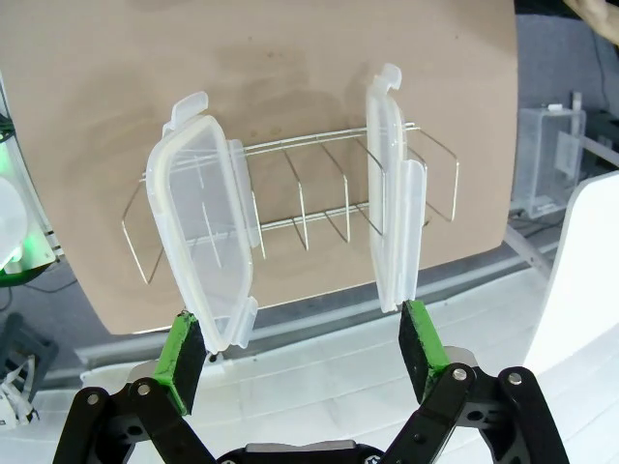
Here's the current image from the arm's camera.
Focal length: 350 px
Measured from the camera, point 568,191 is 1.47 meters away.
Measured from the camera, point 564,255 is 0.57 meters away.
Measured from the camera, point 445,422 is 0.08 meters away.
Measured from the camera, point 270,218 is 0.39 meters away.
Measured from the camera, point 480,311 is 1.68 meters away.
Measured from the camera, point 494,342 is 1.48 meters away.
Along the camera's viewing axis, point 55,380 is 1.58 meters out.
